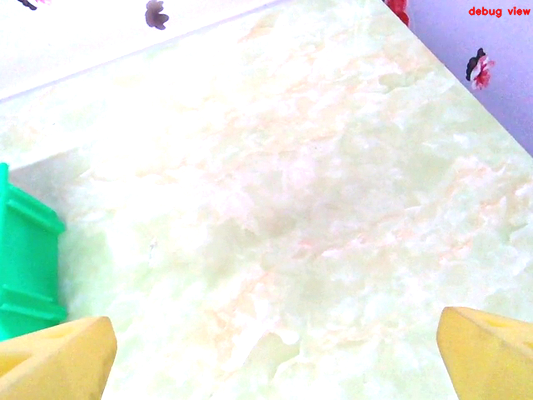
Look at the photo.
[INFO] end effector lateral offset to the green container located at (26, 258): left: 8.1 inches
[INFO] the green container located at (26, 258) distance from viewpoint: 10.6 inches
